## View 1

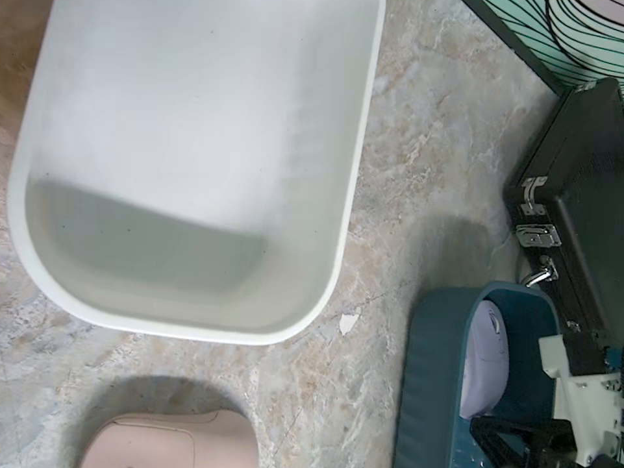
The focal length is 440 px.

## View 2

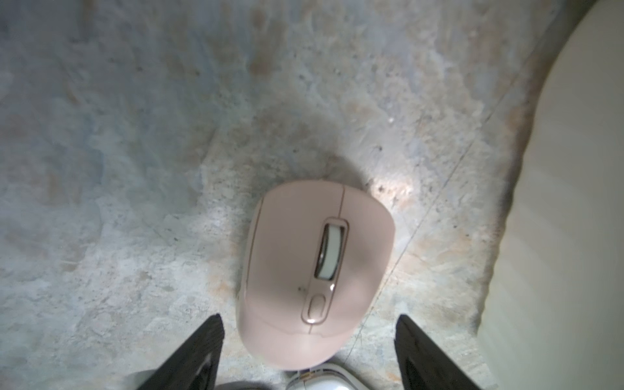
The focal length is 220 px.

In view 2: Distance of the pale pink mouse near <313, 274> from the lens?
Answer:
Its depth is about 3.3 inches.
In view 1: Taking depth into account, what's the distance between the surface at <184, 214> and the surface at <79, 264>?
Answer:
Approximately 2.4 inches.
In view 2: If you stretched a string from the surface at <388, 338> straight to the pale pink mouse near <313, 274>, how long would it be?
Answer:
Approximately 4.7 inches.
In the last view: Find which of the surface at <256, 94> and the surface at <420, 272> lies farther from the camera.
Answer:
That would be the surface at <420, 272>.
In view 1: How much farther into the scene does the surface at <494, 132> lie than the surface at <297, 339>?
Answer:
Close to 5.8 inches.
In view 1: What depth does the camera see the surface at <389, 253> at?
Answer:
The camera is 14.6 inches from the surface at <389, 253>.
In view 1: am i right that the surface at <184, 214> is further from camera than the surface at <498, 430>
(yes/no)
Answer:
No.
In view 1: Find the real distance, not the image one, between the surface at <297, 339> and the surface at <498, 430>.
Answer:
Somewhere around 9.0 inches.
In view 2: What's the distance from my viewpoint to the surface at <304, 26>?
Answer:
Depth: 2.7 inches.
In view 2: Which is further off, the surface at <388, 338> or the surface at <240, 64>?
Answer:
That would be the surface at <388, 338>.
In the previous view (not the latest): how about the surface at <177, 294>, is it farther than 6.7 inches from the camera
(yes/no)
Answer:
Yes.
